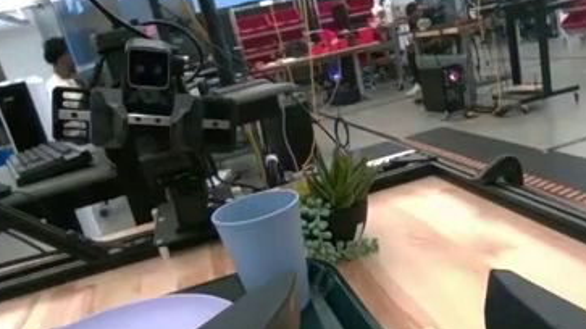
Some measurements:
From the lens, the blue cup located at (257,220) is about 46cm away.
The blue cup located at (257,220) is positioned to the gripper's left.
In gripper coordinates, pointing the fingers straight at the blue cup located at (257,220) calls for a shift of 8cm to the left and 12cm down.
